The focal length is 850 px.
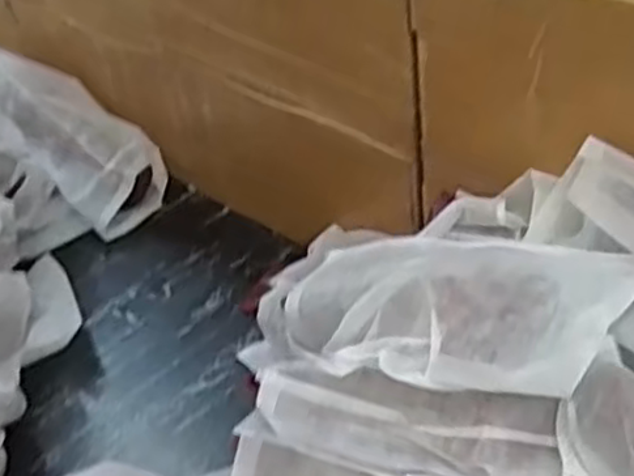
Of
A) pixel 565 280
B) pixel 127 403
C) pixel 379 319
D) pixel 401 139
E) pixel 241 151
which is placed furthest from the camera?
pixel 241 151

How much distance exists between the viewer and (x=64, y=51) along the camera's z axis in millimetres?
1199

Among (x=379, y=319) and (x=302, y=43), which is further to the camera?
(x=302, y=43)

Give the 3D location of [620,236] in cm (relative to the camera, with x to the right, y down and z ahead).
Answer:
(20.7, -0.1, 56.9)

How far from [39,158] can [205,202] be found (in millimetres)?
217

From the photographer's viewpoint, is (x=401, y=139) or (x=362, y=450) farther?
(x=401, y=139)

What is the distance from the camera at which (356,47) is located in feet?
2.484

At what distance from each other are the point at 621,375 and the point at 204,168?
0.691 metres

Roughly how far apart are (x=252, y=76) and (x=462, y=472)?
0.491 m

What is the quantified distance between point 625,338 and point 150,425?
18.99 inches

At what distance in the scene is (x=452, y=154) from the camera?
2.501 ft

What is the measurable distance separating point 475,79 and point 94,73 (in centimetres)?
65.7

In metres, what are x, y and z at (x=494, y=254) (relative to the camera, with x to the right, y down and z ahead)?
(0.129, 0.012, 0.608)

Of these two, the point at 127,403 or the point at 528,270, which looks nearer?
the point at 528,270

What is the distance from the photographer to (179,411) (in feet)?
2.857

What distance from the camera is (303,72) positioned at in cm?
85.1

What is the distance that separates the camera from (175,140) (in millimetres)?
1143

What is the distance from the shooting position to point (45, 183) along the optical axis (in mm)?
1072

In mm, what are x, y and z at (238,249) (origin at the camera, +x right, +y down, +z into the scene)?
(-96, 14, 1037)

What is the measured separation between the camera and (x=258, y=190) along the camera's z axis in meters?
1.046

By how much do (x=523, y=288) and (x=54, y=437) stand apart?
1.715 feet

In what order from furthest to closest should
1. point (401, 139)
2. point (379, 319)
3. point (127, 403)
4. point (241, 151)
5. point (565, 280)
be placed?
point (241, 151) → point (127, 403) → point (401, 139) → point (379, 319) → point (565, 280)

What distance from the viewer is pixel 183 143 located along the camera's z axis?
3.704 ft
